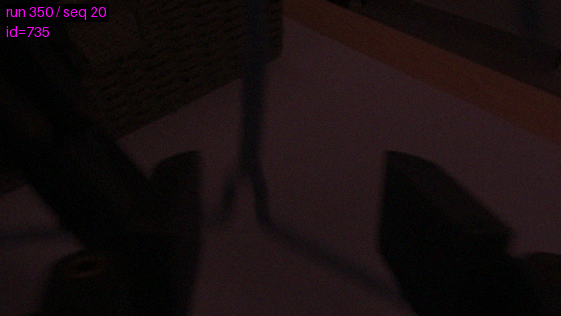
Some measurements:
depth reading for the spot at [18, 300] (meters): 0.273
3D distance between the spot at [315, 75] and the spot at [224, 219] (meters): 0.194
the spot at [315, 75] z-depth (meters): 0.453
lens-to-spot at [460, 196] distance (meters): 0.085
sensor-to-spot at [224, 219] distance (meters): 0.322
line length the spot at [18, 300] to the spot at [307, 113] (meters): 0.263
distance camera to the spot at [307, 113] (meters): 0.410
